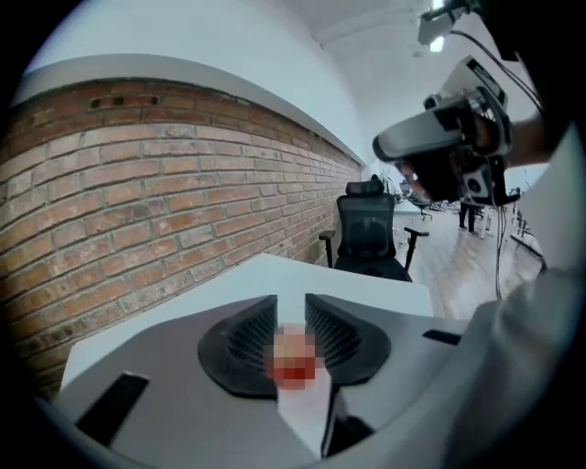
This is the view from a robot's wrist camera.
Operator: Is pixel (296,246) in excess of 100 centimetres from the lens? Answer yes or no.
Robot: No
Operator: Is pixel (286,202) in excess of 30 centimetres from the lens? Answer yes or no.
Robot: Yes
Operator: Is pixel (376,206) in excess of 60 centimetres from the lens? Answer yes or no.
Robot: Yes
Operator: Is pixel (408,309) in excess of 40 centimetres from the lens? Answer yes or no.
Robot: No
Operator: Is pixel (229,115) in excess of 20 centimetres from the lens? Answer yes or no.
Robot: Yes
